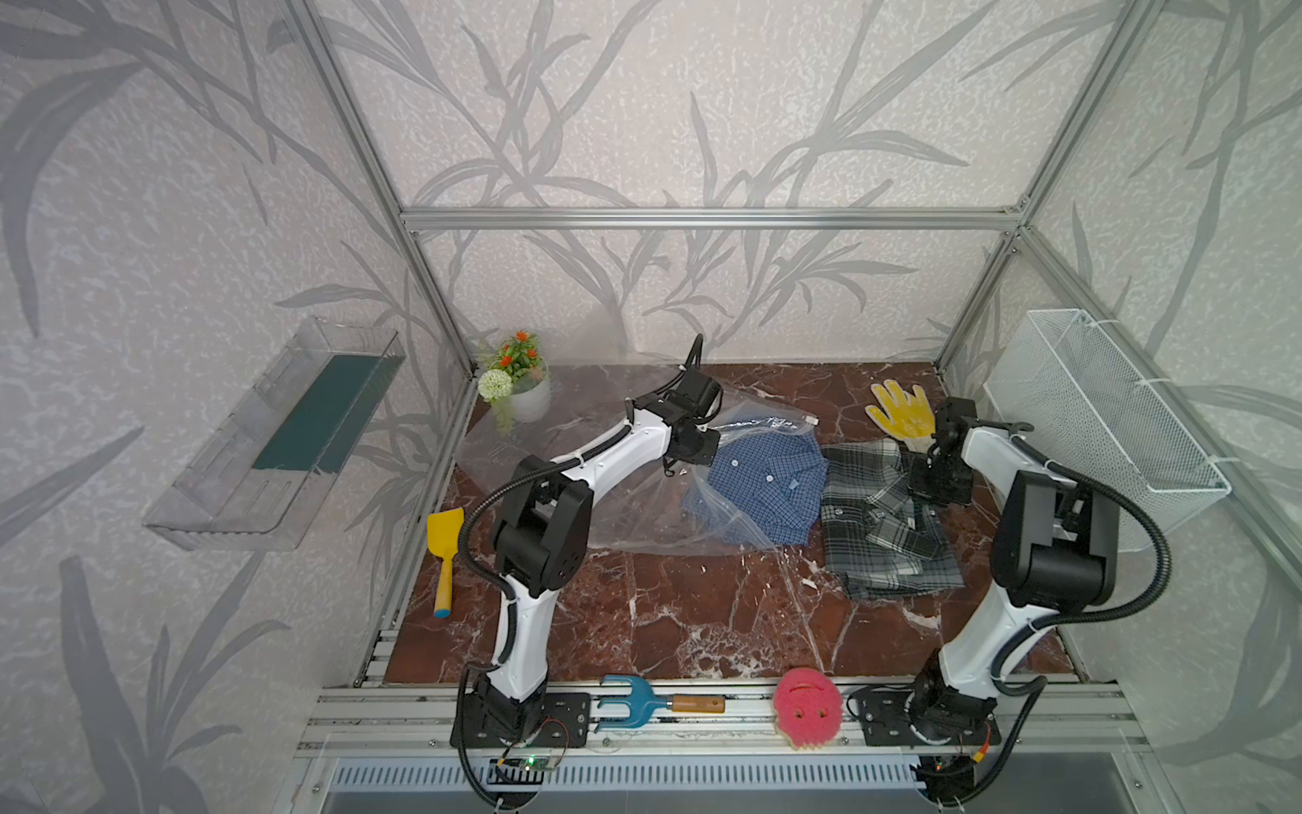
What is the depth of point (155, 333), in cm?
53.8
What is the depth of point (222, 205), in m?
0.616
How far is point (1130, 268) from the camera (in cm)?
75.5
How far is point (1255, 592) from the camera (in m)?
0.596
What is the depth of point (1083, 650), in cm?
85.4
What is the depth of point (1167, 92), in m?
0.703
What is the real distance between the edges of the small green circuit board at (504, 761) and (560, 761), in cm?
8.3
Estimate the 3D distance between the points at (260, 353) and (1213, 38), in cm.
131.3
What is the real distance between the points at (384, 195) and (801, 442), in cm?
91.5
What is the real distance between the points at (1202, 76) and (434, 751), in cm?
140.4
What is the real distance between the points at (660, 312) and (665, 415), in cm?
52.6
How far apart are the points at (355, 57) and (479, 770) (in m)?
1.079
